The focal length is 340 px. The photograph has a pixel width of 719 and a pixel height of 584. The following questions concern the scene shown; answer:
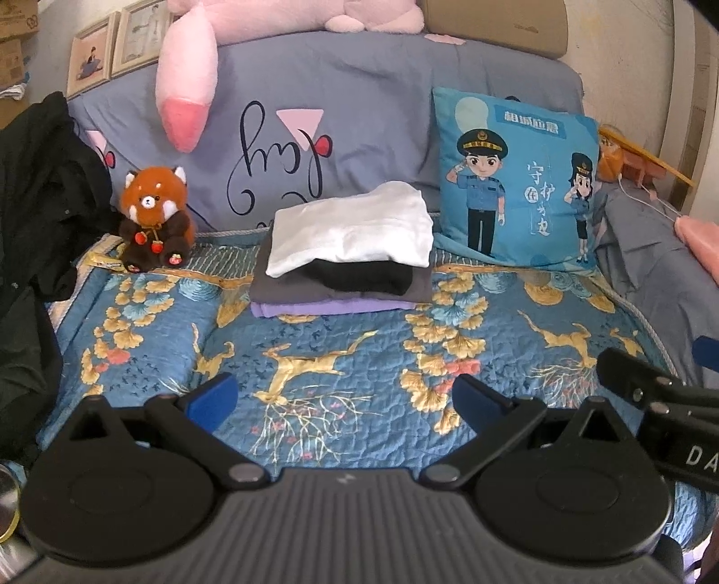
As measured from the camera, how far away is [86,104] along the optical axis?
608 millimetres

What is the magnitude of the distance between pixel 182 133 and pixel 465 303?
2.208 feet

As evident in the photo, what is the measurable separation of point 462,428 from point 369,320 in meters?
0.256

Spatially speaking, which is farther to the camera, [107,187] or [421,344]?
[107,187]

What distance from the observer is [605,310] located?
62.1 centimetres

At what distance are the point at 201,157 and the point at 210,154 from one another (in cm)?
2.4

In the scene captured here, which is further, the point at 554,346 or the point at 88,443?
the point at 554,346

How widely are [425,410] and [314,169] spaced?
1.795 feet

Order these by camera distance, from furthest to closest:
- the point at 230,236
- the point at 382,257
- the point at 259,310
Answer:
the point at 230,236 > the point at 259,310 > the point at 382,257

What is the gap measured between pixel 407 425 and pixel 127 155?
0.871 m

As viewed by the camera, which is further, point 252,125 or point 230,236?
point 230,236

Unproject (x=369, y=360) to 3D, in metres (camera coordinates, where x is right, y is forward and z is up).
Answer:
(0.037, 0.549, -0.102)

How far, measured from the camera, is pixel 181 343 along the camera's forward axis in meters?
0.583

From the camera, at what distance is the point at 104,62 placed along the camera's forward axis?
23.52 inches

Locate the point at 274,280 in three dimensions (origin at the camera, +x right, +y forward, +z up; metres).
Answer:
(-0.133, 0.612, 0.032)

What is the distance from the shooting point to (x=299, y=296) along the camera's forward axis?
1.870 feet

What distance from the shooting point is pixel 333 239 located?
0.562 meters

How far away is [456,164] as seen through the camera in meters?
0.663

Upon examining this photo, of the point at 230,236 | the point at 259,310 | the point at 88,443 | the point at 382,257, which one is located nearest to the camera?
the point at 88,443

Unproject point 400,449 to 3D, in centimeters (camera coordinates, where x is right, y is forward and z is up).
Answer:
(7.3, 43.0, -20.8)

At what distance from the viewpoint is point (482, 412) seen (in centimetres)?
11.0

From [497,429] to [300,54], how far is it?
775 mm

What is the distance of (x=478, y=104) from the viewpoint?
625 millimetres
